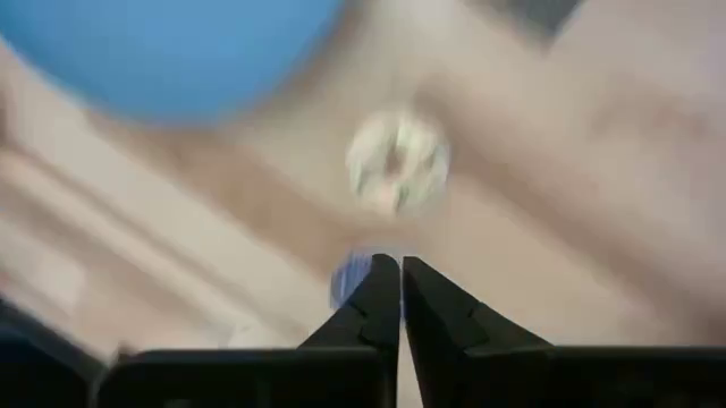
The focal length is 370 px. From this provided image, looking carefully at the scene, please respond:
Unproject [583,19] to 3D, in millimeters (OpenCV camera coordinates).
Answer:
(95, -81, 158)

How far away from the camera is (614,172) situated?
170 mm

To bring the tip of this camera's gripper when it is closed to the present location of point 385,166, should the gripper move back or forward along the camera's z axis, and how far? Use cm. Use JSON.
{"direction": "forward", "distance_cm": 7.3}

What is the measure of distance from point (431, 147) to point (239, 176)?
0.100 m

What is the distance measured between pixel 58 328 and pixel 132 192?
10.9cm

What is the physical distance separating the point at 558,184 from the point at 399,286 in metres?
0.128

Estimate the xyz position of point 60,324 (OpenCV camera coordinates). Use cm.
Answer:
(-18.9, 7.4, 22.9)

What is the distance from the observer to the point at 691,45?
15.6cm

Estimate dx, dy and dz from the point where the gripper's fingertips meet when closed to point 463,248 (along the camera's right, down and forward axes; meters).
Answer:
(0.040, 0.003, 0.078)

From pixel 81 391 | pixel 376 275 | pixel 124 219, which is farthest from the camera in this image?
pixel 81 391

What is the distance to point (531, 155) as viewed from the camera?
173mm

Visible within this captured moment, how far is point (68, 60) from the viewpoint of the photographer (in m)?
0.172

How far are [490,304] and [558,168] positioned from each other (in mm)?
76

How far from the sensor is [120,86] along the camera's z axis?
174mm

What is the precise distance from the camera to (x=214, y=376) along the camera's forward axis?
35mm

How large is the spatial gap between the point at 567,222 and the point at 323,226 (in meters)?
0.121

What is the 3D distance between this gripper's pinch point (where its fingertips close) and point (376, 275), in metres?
0.021

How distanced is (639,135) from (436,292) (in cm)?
14.8

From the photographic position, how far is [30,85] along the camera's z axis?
19.6cm

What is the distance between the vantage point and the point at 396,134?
0.178 meters

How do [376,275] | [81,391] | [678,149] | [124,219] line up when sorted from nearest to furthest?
[376,275] < [678,149] < [124,219] < [81,391]

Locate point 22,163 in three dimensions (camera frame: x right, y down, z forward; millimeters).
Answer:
(-193, -25, 207)

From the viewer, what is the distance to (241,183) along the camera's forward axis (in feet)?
0.638

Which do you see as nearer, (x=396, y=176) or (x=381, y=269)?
(x=381, y=269)

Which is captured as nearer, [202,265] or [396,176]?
[396,176]

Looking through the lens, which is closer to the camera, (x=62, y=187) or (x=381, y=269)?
(x=381, y=269)

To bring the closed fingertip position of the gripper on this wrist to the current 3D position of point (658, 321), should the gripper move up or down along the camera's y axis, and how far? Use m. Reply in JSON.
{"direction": "down", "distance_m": 0.039}
